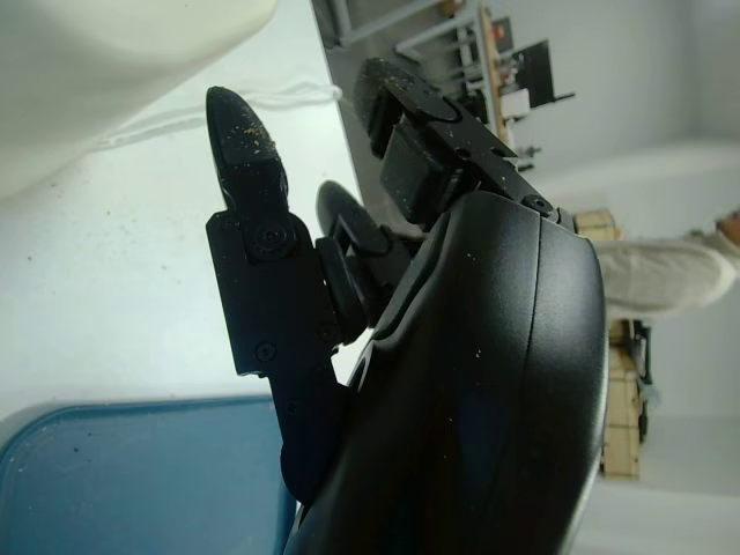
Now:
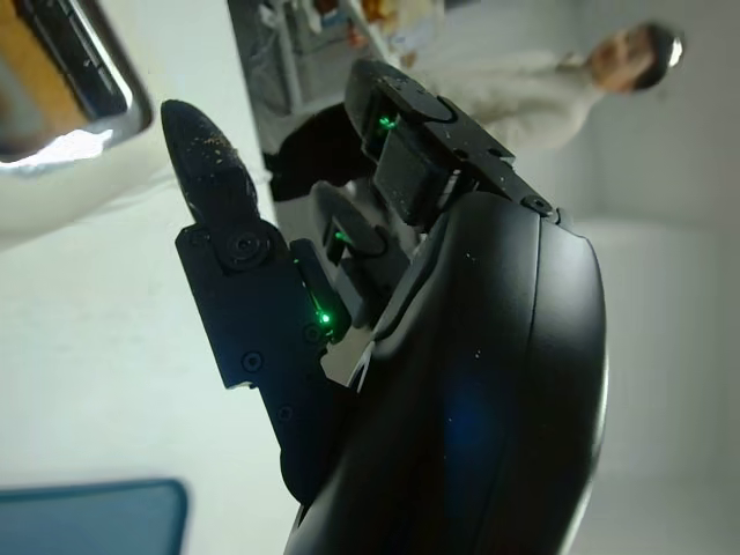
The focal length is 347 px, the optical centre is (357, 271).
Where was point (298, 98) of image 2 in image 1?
[347, 23]
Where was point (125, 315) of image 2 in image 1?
hidden
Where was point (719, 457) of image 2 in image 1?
out of view
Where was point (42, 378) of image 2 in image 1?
[151, 296]
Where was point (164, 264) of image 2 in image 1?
hidden
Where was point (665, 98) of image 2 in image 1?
out of view
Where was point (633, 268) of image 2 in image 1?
[737, 194]
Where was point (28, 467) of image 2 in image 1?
[148, 382]
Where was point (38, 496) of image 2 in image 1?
[160, 410]
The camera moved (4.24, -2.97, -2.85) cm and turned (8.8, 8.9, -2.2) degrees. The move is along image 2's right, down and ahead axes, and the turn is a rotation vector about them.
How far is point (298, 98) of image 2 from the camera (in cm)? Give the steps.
Same point in image 1: (347, 23)
Lens distortion: small
Corrected for the turn = (347, 23) rotated by (-8.8, -8.9, 2.2) degrees = (304, 92)
Disparity in x = 304 - 298 = 6 px, too small to triangulate
Depth by eye ≈ 219.7 cm
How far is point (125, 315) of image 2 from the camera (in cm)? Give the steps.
Same point in image 1: hidden, so can't triangulate
Depth by eye ≈ 31.1 cm
